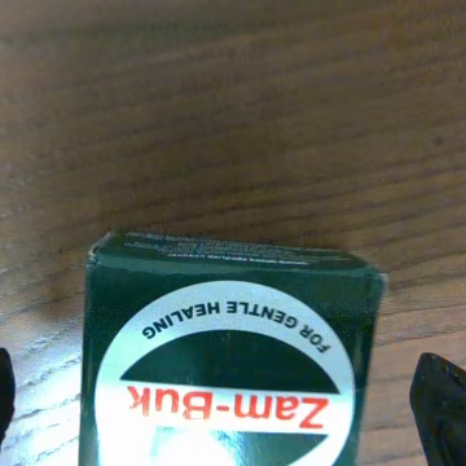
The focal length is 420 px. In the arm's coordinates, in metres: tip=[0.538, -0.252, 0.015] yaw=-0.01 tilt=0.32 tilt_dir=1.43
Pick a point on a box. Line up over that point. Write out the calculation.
Box: pixel (231, 324)
Where the gripper would land: (210, 385)
Error right in the picture ≈ 0.004 m
Error up in the picture ≈ 0.016 m
Picture right, in the arm's axes = (cos(yaw), sin(yaw)) = (cos(-0.01), sin(-0.01)) = (1.000, -0.010)
Picture up, in the arm's axes = (-sin(yaw), cos(yaw)) = (0.010, 1.000)
Move = error right × picture right + error up × picture up = 0.004 × (1.000, -0.010) + 0.016 × (0.010, 1.000) = (0.004, 0.016) m
Target = tip + move = (0.538, -0.252) + (0.004, 0.016) = (0.542, -0.236) m
Length of the move = √(0.004² + 0.016²) = 0.016 m
Lined up before moving (within 0.02 m)? 0.016 < 0.02, so yes
